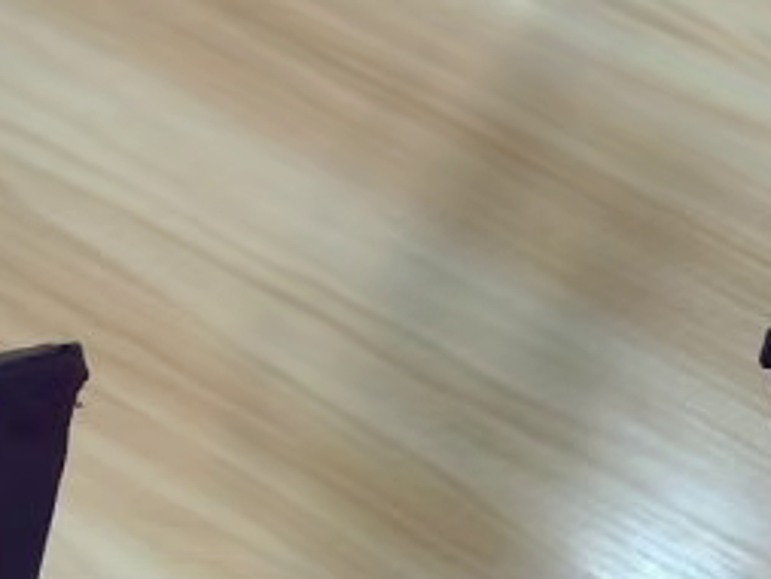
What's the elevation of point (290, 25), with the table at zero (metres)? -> 0.000 m
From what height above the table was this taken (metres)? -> 0.319 m
